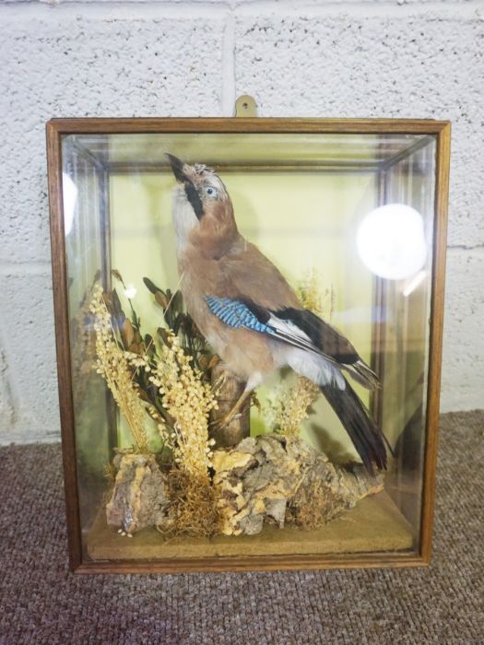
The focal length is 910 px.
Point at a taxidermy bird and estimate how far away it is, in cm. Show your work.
Pixel: (261, 310)
Edges: (167, 155), (383, 467)
Size in pixels = √((383 − 167)² + (467 − 155)²) = 379 px
Real size ≈ 32.4 cm
Depth = focal length × real size / size in pixels = 910 × 32.4 / 379 = 77.8 cm
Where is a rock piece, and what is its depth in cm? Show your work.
Pixel: (284, 484)
Edges: (214, 484), (382, 486)
Size in pixels = √((382 − 214)² + (486 − 484)²) = 168 px
Real size ≈ 14.3 cm
Depth = focal length × real size / size in pixels = 910 × 14.3 / 168 = 77.5 cm
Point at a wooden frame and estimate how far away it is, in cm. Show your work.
Pixel: (65, 346)
Edges: (242, 568), (250, 118)
Size in pixels = √((250 − 242)² + (568 − 118)²) = 450 px
Real size ≈ 35.9 cm
Depth = focal length × real size / size in pixels = 910 × 35.9 / 450 = 72.6 cm
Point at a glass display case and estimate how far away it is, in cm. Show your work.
Pixel: (250, 339)
Edges: (246, 568), (250, 118)
Size in pixels = √((250 − 246)² + (568 − 118)²) = 450 px
Real size ≈ 38.3 cm
Depth = focal length × real size / size in pixels = 910 × 38.3 / 450 = 77.5 cm
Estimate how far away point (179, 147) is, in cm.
73.8
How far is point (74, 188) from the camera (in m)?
0.73
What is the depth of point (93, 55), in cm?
84.6
